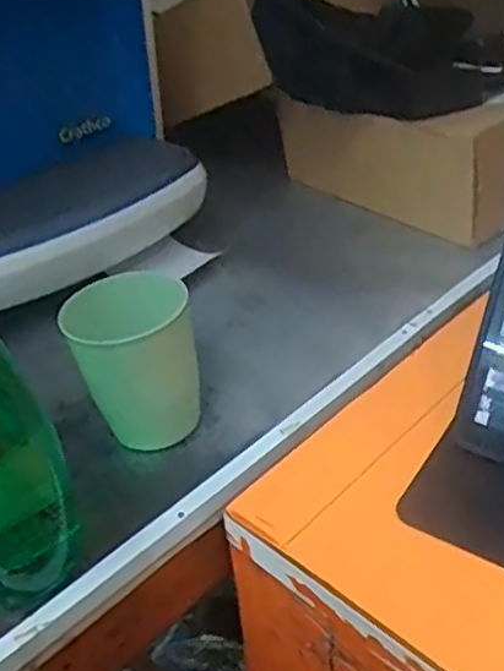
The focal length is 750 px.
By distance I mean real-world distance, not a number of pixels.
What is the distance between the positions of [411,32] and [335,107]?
0.279ft

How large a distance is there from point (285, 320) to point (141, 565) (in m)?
0.260

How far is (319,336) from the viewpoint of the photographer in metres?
0.615

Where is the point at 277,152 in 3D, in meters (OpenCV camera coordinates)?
(0.028, -0.194, 0.801)

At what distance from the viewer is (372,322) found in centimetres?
62.9

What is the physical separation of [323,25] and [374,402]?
32.7 cm

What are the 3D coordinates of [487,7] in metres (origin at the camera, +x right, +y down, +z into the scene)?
(0.223, -0.310, 0.710)

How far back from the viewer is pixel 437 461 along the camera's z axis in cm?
44.0

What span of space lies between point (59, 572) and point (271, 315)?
0.284 m

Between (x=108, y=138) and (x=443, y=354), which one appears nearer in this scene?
(x=443, y=354)

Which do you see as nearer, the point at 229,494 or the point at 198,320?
the point at 229,494

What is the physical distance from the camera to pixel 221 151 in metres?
0.810

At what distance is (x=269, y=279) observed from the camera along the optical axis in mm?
639

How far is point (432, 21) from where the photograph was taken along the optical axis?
0.628 m

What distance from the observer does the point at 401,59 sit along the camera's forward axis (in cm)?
63.1

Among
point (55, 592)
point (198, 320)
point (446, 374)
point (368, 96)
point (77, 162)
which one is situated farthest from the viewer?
point (77, 162)

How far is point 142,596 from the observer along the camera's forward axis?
429mm

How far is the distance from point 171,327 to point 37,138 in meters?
0.266

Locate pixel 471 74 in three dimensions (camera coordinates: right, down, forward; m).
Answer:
(0.195, -0.232, 0.665)

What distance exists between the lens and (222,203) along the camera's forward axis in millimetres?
799

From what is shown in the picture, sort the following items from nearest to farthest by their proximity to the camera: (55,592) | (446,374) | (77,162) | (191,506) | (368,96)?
(55,592)
(191,506)
(446,374)
(368,96)
(77,162)

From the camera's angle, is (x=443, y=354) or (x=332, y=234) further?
(x=332, y=234)

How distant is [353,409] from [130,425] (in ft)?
0.473
